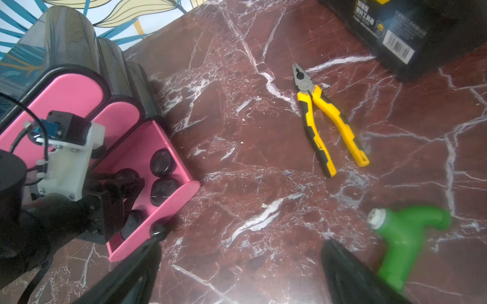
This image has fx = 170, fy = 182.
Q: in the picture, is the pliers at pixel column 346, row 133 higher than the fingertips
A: yes
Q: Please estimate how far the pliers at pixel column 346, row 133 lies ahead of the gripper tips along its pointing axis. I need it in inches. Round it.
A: 6 inches
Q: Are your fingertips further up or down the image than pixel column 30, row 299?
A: up
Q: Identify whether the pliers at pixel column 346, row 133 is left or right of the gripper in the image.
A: right
